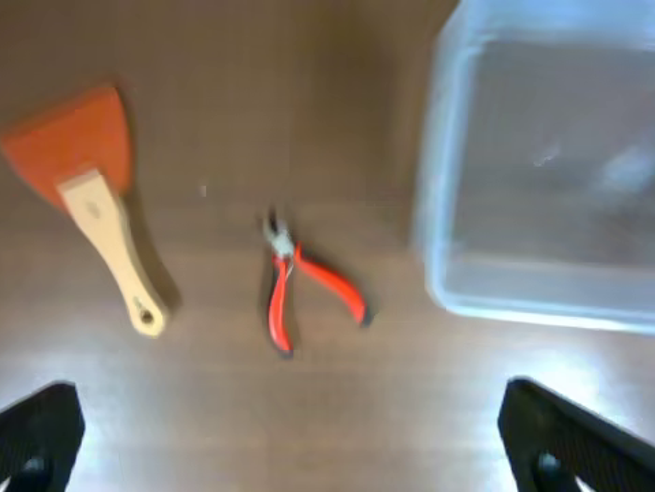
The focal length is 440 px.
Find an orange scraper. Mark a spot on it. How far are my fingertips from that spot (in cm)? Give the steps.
Where the fingertips would meet: pixel (289, 404), depth: about 9.5 cm
Orange scraper: pixel (67, 148), depth: about 32.5 cm
Ahead = object depth - fingertip depth = 32.5 - 9.5 = 23.0 cm
Right of the fingertips: about -16.6 cm
Down from the fingertips: about -10.7 cm
Straight-line distance = sqrt(ahead^2 + right^2 + down^2) = sqrt(23.0^2 + (-16.6)^2 + (-10.7)^2) = 30.3 cm
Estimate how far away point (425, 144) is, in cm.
32.0
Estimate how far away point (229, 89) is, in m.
0.319
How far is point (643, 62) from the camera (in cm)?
30.3
